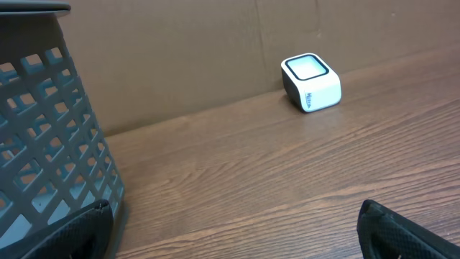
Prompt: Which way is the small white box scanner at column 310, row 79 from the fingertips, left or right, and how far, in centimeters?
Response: Probably 16.2 centimeters right.

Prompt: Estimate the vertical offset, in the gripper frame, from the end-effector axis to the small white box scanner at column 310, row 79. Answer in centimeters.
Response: Shift 4.5 centimeters down.

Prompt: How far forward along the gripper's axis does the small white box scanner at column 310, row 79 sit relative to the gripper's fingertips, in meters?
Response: 0.406 meters forward.

